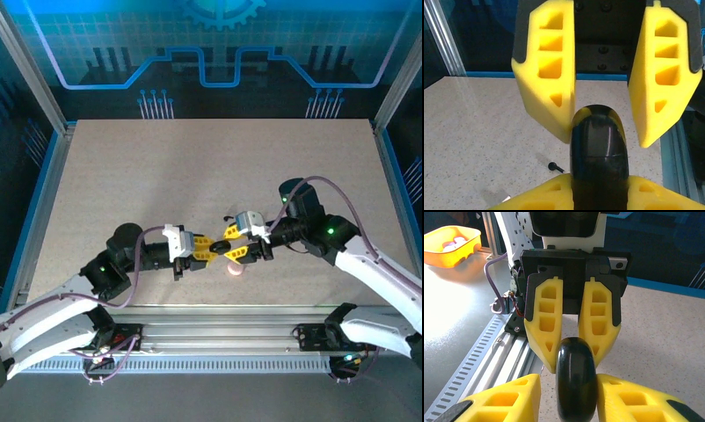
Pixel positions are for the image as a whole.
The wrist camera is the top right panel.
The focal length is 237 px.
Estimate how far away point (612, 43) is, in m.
0.155
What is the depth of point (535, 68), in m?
0.098
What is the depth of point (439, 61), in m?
0.784
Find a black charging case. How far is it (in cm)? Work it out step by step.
Location: (597, 158)
Opposite edges: (570, 169), (628, 169)
Size in pixels = 628 - 570 = 58 px
True size ≈ 1.9 cm
Depth = focal length · true size / size in pixels = 237 · 1.9 / 58 = 7.8 cm
